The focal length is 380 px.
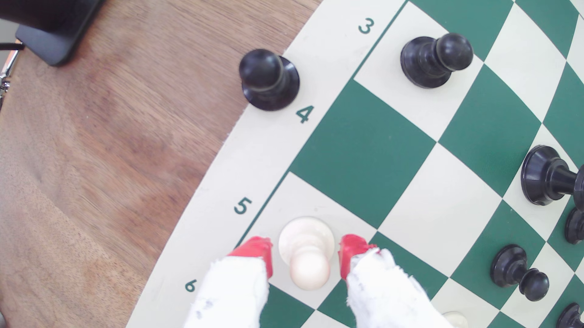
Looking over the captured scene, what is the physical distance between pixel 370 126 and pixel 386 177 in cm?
1.8

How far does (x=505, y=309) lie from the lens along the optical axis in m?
0.134

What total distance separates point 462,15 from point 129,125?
0.129m

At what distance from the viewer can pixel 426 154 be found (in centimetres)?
12.4

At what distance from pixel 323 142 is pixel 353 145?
0.033 feet

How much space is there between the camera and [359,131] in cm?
12.2

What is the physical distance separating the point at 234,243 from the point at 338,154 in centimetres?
4.7

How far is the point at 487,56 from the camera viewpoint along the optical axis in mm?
120

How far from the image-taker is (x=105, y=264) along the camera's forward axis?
12.7cm

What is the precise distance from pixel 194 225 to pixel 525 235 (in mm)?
131

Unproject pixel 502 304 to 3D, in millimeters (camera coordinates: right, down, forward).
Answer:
(86, 59, 134)

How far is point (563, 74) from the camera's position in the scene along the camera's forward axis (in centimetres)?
12.1

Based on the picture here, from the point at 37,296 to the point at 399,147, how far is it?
184mm

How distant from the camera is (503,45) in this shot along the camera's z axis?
0.391 ft

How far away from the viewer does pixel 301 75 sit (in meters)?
0.119

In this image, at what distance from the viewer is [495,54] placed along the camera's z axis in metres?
0.120

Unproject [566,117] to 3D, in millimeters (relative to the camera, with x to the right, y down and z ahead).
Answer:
(114, -24, 124)

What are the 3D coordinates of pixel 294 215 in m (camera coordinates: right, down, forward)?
(-0.004, 0.015, 0.125)
